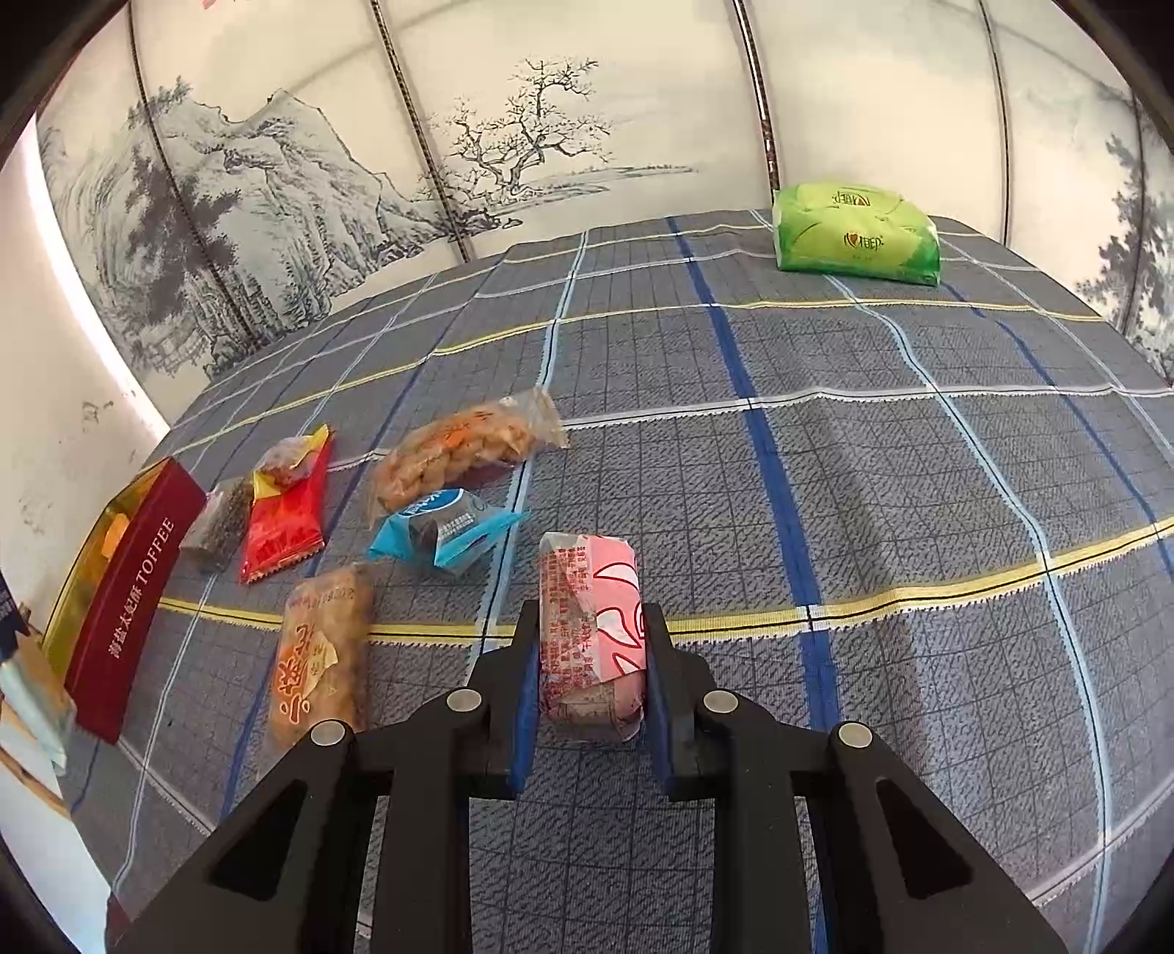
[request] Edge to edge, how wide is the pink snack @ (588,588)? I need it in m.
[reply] 0.024 metres
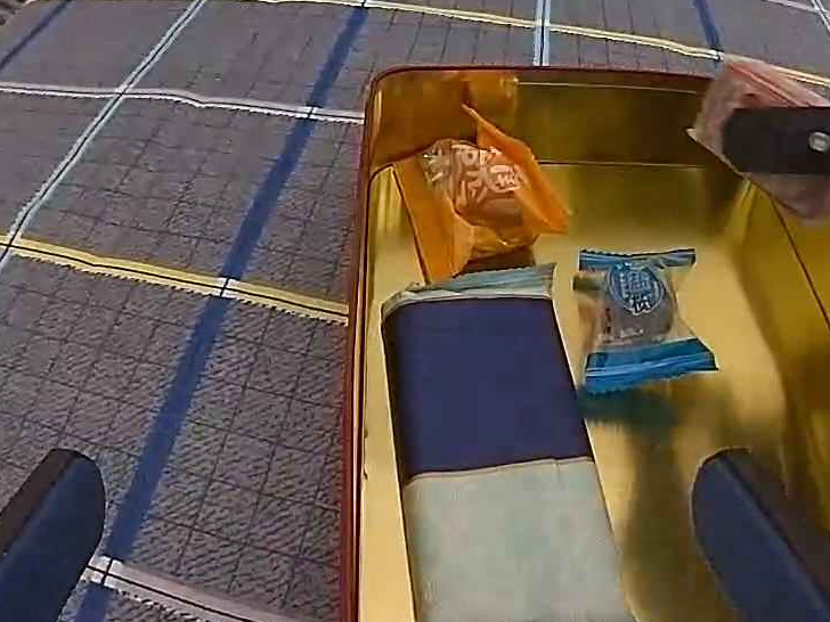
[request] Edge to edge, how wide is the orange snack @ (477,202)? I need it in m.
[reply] 0.052 metres
